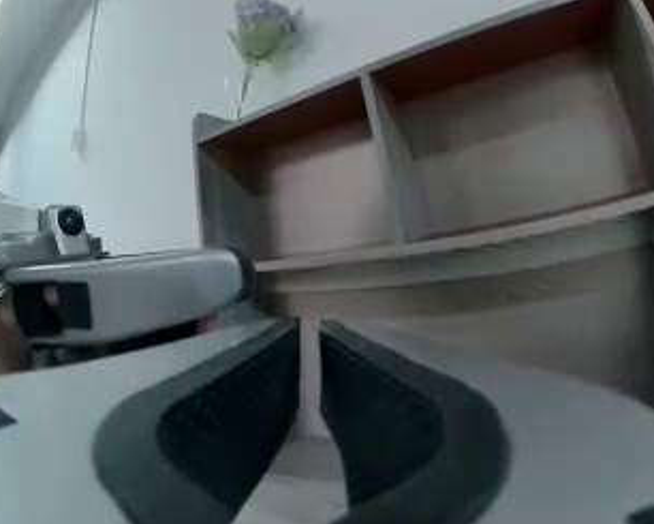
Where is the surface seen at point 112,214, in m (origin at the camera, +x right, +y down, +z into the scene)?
(-0.728, -0.125, 0.969)

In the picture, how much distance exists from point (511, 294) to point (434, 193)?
17.1 centimetres

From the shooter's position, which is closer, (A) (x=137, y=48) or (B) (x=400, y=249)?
(B) (x=400, y=249)

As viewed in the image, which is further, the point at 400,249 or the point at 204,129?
the point at 204,129

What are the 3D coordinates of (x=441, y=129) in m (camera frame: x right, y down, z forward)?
(0.165, -0.180, 0.414)

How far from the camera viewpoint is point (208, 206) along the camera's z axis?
0.50m

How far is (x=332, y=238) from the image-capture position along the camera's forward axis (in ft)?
1.74

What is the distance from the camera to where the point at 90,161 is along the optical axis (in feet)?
3.45

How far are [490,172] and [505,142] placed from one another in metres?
0.04

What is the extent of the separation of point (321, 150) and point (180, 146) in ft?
1.47

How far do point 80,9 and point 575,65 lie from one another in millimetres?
2258

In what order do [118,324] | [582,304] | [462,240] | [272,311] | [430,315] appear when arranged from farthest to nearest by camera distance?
[272,311]
[430,315]
[582,304]
[462,240]
[118,324]

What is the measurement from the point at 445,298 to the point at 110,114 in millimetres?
1217

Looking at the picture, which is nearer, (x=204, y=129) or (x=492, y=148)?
(x=492, y=148)

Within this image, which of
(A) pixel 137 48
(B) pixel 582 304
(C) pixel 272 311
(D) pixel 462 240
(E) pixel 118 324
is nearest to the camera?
(E) pixel 118 324

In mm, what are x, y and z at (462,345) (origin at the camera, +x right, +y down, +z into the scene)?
(190, 124, 454)

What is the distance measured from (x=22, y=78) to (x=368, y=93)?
344.4 cm

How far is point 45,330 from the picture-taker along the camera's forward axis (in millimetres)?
108

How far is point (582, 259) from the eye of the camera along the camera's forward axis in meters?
0.35

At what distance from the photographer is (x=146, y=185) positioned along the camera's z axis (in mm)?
840

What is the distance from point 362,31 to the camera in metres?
0.46

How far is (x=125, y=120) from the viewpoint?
892 mm

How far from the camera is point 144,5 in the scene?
0.81 metres
